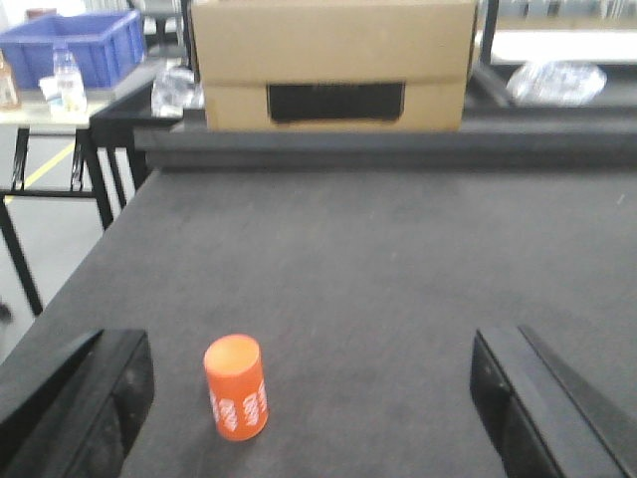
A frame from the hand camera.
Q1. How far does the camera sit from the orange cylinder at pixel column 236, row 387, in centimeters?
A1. 39.5 cm.

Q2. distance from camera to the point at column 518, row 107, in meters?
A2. 1.104 m.

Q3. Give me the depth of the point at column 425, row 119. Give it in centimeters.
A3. 89.4 cm.

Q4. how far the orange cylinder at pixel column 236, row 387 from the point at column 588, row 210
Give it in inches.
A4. 24.8 in.

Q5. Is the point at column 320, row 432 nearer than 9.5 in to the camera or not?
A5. No.

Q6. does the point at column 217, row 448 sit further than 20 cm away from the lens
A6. Yes.

